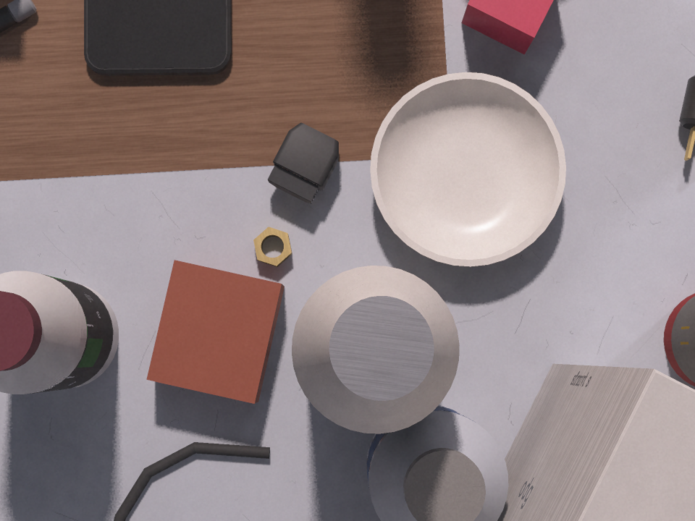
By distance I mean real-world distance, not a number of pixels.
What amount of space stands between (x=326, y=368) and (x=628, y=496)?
0.345 feet

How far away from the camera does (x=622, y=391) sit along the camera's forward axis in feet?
1.399

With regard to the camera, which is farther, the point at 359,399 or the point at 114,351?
the point at 114,351

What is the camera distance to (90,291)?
0.580 meters

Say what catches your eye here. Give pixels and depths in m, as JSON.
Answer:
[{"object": "block", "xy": [216, 332], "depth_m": 0.577}, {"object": "bowl", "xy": [468, 169], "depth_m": 0.603}]

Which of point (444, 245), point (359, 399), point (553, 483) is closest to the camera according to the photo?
point (359, 399)

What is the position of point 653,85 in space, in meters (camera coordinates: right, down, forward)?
(0.144, -0.082, 0.610)

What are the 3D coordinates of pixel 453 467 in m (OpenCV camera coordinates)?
(0.039, 0.077, 0.482)

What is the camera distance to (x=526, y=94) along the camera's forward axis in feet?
1.932

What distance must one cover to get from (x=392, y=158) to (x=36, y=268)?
0.568ft

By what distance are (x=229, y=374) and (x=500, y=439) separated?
0.129 m

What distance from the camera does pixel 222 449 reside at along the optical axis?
59.3 centimetres

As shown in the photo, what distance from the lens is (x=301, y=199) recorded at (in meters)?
0.599

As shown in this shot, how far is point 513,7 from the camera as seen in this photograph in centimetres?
57.9

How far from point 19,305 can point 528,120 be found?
0.814 ft

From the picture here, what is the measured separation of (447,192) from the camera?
0.602m

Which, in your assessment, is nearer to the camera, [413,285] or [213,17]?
[413,285]

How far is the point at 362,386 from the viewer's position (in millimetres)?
370
